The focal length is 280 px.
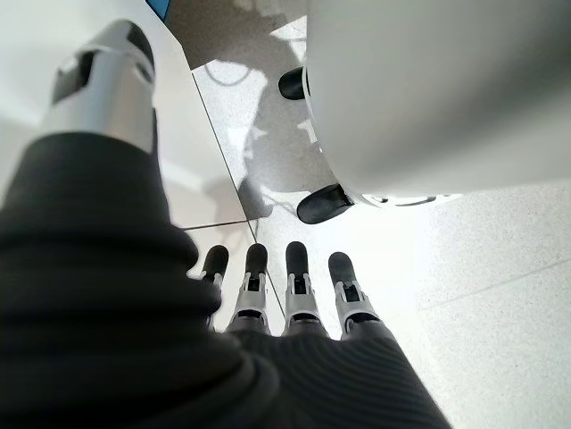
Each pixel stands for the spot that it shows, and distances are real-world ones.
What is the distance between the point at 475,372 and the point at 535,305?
168 millimetres

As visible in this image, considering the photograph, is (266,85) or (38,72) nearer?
(38,72)

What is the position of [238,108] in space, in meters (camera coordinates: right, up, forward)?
(-0.065, 0.205, 0.643)

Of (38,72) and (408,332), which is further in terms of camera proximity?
(408,332)

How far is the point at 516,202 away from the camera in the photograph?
554 mm

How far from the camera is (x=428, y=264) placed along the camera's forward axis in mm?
559

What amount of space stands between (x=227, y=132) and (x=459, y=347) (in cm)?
62.5

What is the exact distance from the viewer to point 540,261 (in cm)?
54.1

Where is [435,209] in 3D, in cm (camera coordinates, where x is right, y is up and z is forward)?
(33.4, -2.2, 56.8)

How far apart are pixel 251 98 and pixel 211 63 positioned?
128 mm

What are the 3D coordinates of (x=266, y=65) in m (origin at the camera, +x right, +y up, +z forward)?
(-0.002, 0.301, 0.646)

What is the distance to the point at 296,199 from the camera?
0.605m

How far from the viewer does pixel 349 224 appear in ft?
1.920

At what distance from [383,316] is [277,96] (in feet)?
1.671

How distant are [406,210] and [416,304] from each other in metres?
0.181

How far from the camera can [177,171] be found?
1.220 ft

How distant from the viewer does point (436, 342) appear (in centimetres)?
54.1

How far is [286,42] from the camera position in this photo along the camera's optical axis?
0.644m

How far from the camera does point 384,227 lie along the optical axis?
22.66 inches

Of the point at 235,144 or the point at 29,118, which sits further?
the point at 235,144

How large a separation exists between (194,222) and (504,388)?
0.623 m
